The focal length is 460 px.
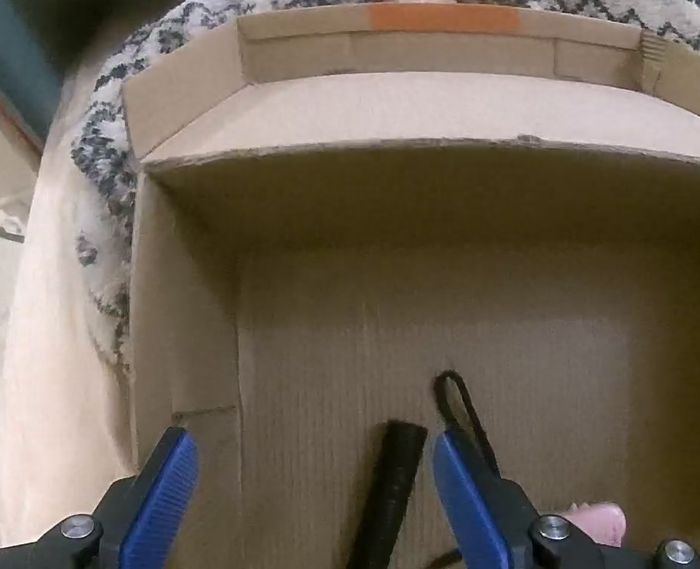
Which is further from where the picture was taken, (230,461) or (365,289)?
(365,289)

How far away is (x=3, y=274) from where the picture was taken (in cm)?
85.4

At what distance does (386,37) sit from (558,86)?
0.111 meters

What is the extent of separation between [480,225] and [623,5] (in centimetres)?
26.2

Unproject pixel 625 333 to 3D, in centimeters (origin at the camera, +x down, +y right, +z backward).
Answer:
(2.4, 14.9, -21.8)

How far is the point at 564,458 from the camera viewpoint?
0.207 meters

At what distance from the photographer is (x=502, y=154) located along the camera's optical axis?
0.137 m

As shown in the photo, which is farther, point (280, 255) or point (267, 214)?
point (280, 255)

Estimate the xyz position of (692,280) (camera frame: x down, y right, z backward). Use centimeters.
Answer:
(-0.6, 20.4, -22.1)

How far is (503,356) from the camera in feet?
0.720

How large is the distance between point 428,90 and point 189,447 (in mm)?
183

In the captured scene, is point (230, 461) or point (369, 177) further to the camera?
point (230, 461)

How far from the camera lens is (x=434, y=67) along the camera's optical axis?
27.6 centimetres

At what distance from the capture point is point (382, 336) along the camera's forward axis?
8.83 inches

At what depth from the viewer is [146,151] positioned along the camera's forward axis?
14.2 cm

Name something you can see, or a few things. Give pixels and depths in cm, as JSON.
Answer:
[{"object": "open cardboard box", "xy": [186, 328], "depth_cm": 16.3}, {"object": "black flashlight", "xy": [385, 505], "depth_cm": 19.4}]

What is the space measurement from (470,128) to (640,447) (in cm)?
19.2

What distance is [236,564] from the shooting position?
0.189m
